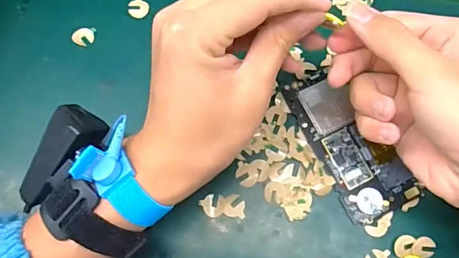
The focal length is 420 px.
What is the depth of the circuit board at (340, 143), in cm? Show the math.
Edge pixels: (312, 76), (390, 212)
Real span ≈ 12.4 cm
Span in pixels = √((390 − 312)² + (212 − 76)²) = 157 px
Depth = focal length × real span ÷ span in pixels = 420 × 12.4 ÷ 157 = 33.2 cm
